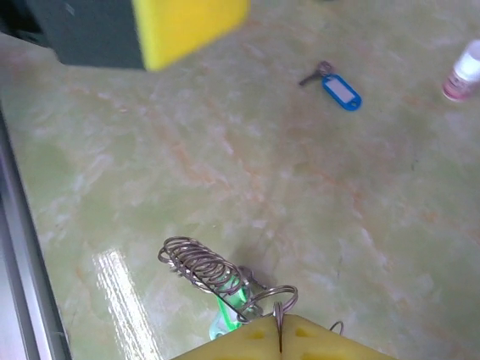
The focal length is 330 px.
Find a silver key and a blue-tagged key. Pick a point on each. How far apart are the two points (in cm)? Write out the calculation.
Silver key: pixel (325, 68), depth ≈ 34.6 cm
Blue-tagged key: pixel (334, 85), depth ≈ 33.4 cm
Offset across the image ≈ 2.3 cm
Depth offset = 34.6 - 33.4 = 1.2 cm
Straight-line distance = sqrt(offset across the image^2 + depth offset^2) = sqrt(2.3^2 + 1.2^2) = 2.6 cm
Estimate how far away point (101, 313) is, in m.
0.27
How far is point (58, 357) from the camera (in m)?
0.26
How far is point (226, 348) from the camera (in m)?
0.07
